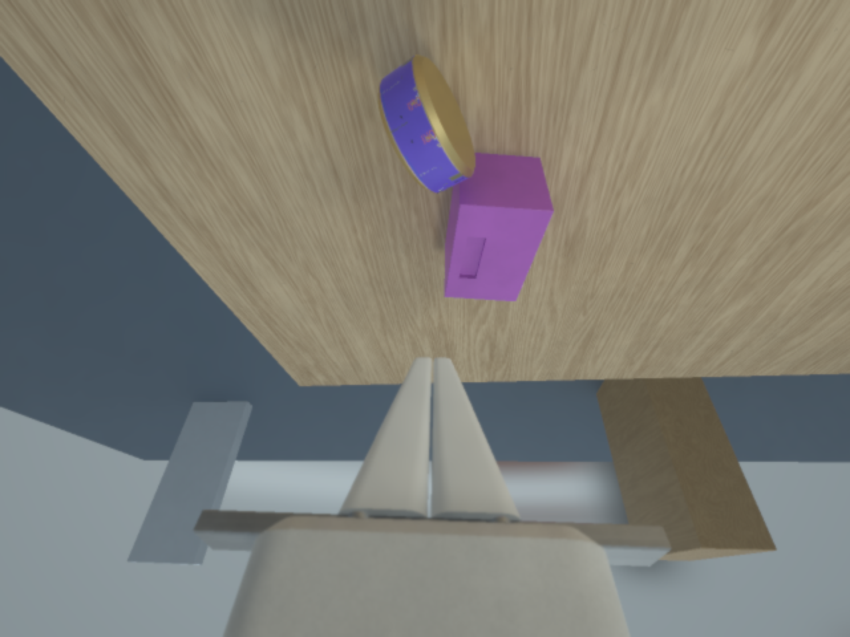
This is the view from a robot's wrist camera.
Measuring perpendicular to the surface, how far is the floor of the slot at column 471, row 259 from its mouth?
approximately 5 millimeters
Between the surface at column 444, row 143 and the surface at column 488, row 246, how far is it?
approximately 104 millimeters
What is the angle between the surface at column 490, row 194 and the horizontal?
approximately 90 deg
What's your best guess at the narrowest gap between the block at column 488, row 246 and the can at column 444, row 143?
approximately 5 millimeters
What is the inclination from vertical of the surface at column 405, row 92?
approximately 31 deg
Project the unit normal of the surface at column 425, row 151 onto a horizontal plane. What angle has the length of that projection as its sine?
approximately 9 deg
